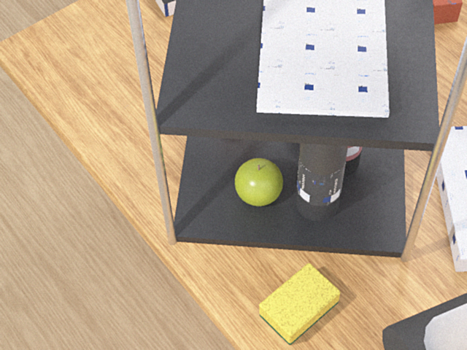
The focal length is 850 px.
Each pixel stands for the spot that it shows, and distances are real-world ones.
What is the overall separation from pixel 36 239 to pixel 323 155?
3.449 feet

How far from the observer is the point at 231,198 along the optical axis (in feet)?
3.928

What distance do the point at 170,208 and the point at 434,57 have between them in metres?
0.380

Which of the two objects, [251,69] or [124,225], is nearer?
[251,69]

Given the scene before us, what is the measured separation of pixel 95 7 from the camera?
1.432 metres

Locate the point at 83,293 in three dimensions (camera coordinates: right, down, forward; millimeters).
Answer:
(-326, 258, 1847)

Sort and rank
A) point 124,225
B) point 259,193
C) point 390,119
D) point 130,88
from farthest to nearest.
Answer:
point 124,225 > point 130,88 > point 259,193 > point 390,119

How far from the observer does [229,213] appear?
3.885ft

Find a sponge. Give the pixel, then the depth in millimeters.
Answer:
(299, 303), 1086 millimeters

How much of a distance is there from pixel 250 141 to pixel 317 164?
0.209m

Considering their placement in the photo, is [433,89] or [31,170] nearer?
[433,89]

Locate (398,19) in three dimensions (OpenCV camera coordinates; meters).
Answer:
(0.202, -0.191, 1.040)

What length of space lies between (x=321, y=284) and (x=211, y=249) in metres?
0.165

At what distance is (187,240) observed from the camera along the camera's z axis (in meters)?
1.171

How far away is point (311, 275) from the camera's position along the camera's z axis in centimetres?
110.8

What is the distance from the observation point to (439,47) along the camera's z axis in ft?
4.481

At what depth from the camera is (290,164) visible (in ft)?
4.028

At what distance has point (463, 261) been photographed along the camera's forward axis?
3.667ft
